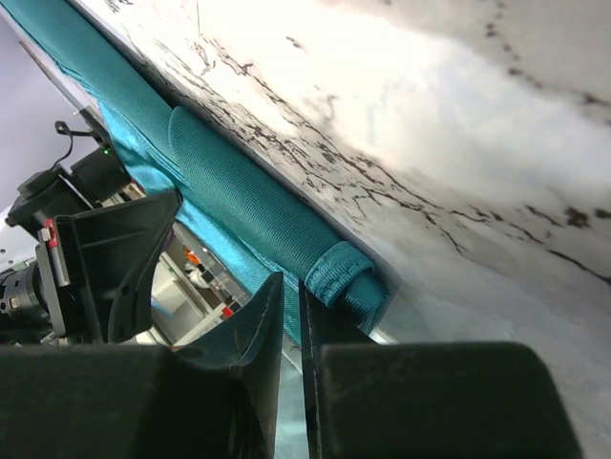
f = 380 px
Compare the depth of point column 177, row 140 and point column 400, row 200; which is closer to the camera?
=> point column 400, row 200
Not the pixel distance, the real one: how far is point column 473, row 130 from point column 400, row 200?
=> 0.024 m
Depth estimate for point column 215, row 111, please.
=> 0.109 m
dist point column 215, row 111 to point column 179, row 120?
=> 0.017 m
